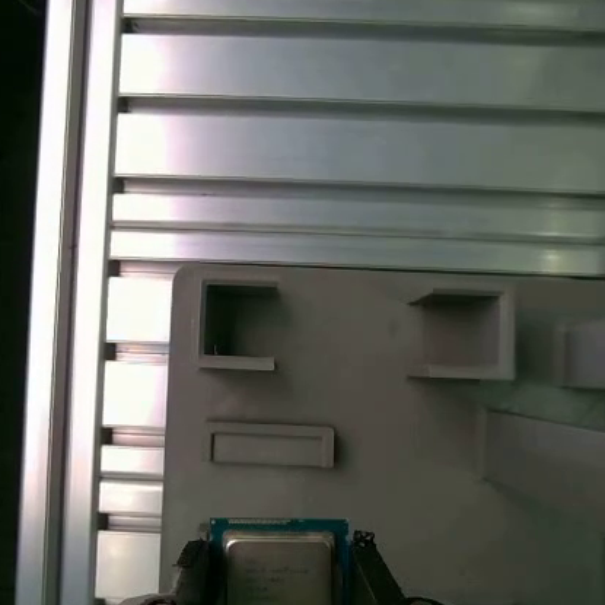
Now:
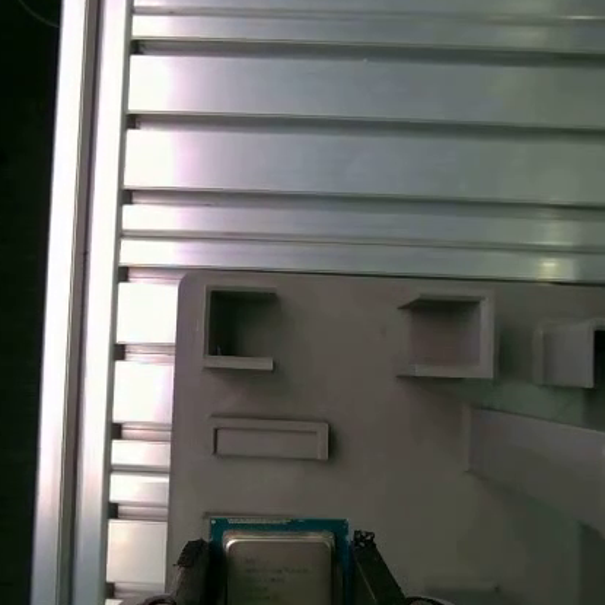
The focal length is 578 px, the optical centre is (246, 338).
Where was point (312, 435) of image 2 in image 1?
[317, 440]
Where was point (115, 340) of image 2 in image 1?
[105, 338]
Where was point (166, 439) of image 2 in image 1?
[160, 444]
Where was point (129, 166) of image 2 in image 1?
[120, 153]
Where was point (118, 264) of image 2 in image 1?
[109, 258]
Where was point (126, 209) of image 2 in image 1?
[116, 198]
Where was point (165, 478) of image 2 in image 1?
[158, 487]
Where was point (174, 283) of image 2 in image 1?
[168, 277]
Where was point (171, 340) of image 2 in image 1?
[165, 338]
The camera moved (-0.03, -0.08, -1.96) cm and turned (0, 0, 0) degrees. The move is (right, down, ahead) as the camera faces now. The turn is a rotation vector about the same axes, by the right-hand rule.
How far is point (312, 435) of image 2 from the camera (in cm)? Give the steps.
In image 1: (317, 440)
Lens distortion: small
With the camera's turn undone = (317, 440) rotated by (0, 0, 0) degrees = (317, 440)
Disparity in x = 317 - 312 = 5 px, too small to triangulate
Depth: about 27.3 cm
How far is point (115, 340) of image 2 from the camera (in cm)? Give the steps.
In image 1: (105, 338)
Lens distortion: small
With the camera's turn undone = (105, 338) rotated by (0, 0, 0) degrees = (105, 338)
Disparity in x = 105 - 115 = -10 px
Pixels from centre = 105 - 246 = -141 px
Depth = (focal length * move right - pixels from centre * move ahead) / disparity = (578 * (-0.03) - (-141) * (-1.96)) / (-10) = (-17.34 - 276.36) / (-10) = -293.7 / (-10) = 29.4 cm
